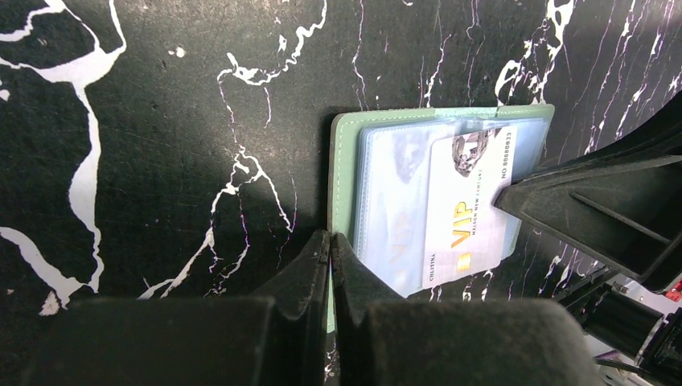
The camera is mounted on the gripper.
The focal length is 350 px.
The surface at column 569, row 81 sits 22.1cm from the camera.
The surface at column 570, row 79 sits 22.2cm from the camera.
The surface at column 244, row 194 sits 12.4cm from the camera.
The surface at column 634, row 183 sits 17.3cm from the camera.
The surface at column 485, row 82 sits 17.5cm from the camera.
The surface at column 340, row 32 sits 12.2cm from the camera.
